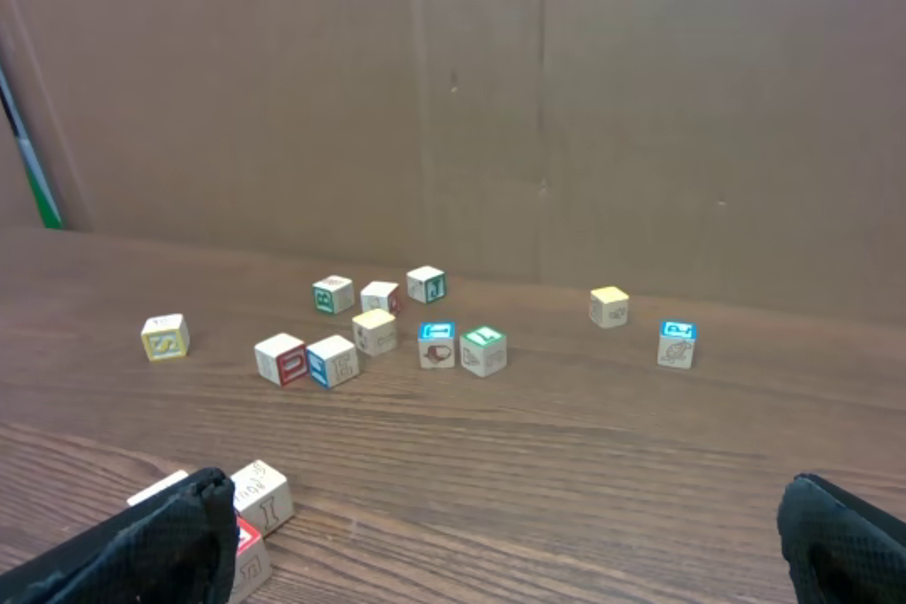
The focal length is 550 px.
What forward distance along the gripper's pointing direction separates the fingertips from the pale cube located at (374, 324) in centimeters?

36.7 centimetres

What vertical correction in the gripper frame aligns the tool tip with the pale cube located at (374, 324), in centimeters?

down: 15.4 centimetres

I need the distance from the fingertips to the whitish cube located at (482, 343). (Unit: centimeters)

36.4 centimetres

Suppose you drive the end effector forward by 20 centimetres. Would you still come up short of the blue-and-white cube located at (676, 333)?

yes

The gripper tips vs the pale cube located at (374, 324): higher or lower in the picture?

lower

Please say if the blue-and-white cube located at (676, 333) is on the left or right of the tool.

right

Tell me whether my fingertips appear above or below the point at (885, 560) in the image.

above

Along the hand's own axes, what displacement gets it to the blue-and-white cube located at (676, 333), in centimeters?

right: 13.2 centimetres, down: 14.9 centimetres, forward: 34.4 centimetres

